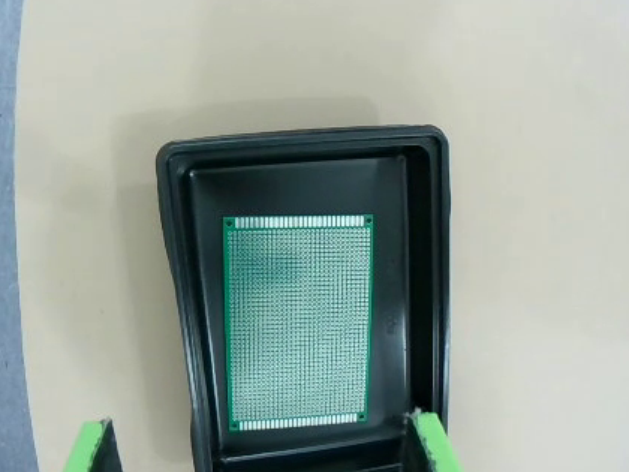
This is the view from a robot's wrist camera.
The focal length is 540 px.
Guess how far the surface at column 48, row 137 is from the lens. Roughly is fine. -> 246 millimetres
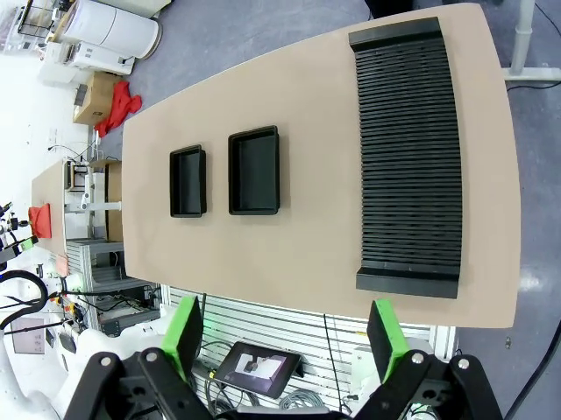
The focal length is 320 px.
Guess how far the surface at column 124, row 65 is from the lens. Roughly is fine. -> 2552 millimetres
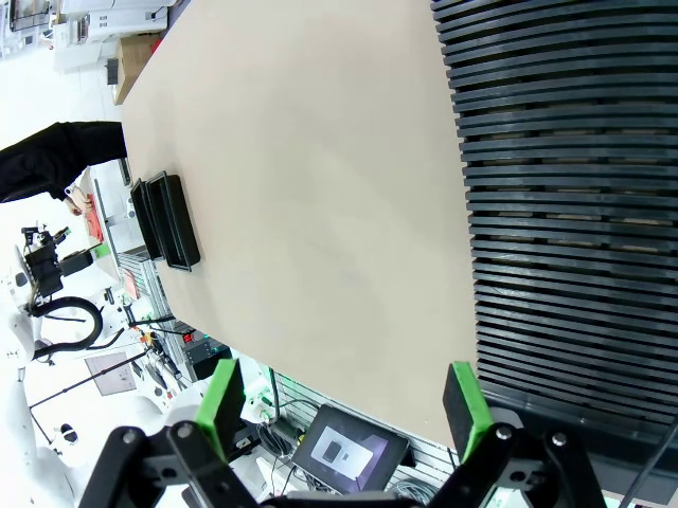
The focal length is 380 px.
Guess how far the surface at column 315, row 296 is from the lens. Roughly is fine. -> 436 millimetres
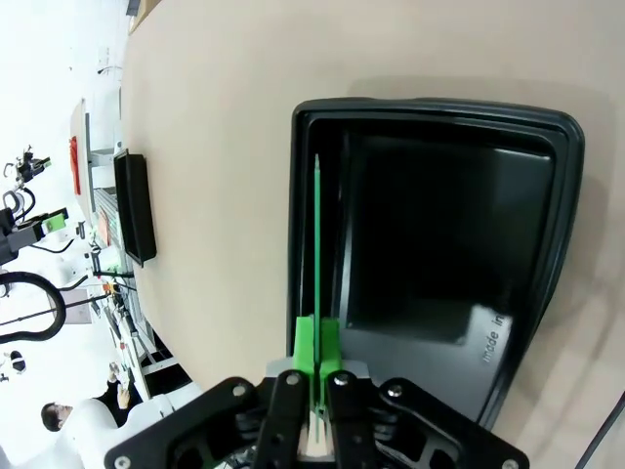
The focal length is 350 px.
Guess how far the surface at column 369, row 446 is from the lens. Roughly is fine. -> 74 millimetres
